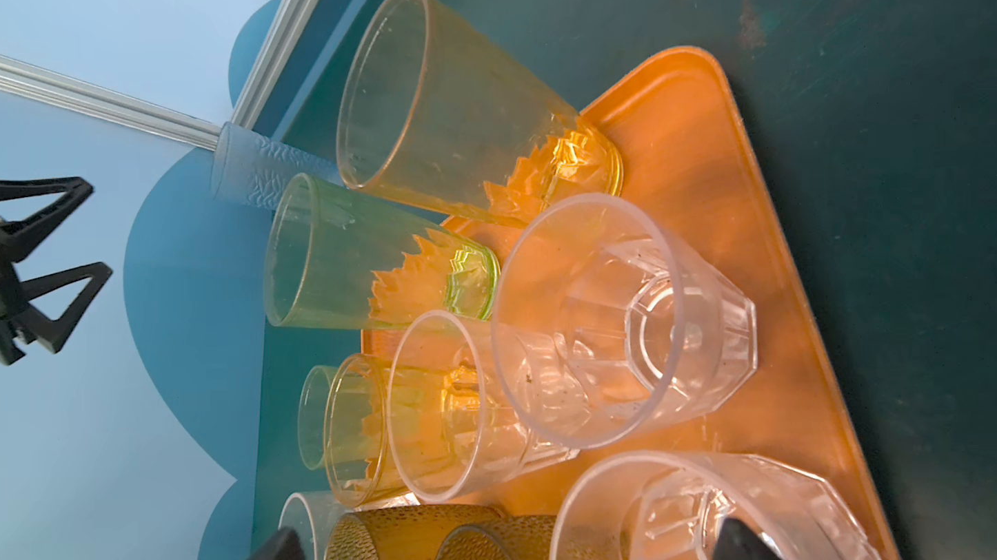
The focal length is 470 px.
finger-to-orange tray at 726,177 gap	19.7 centimeters
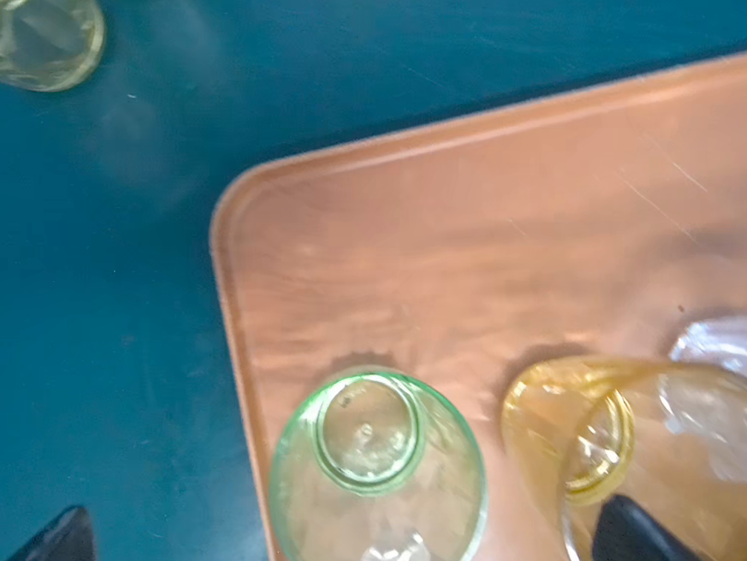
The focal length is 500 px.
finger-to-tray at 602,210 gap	22.0 centimeters
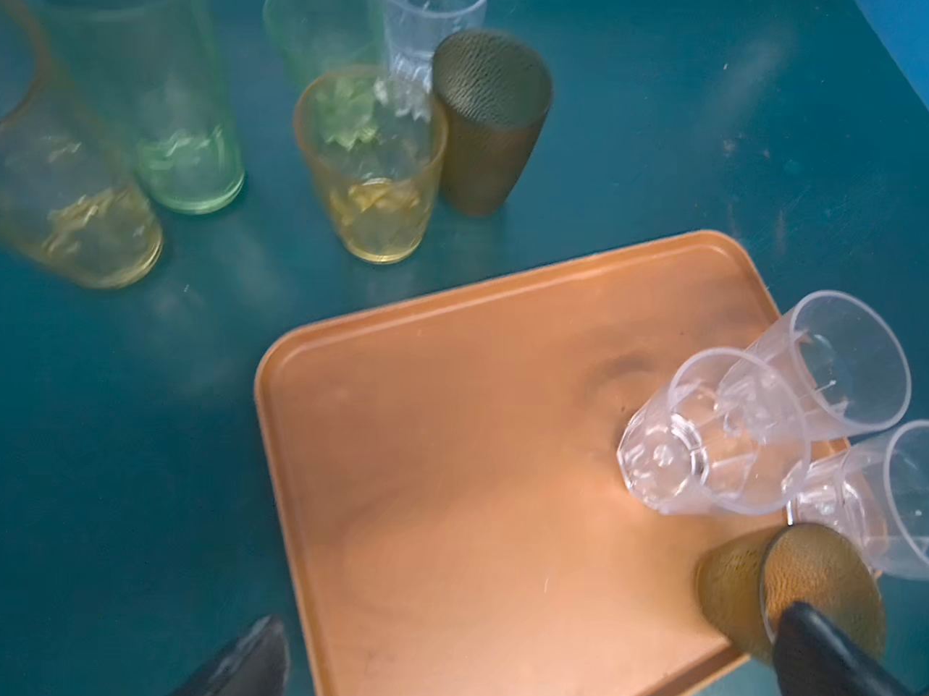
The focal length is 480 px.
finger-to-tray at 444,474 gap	21.4 centimeters
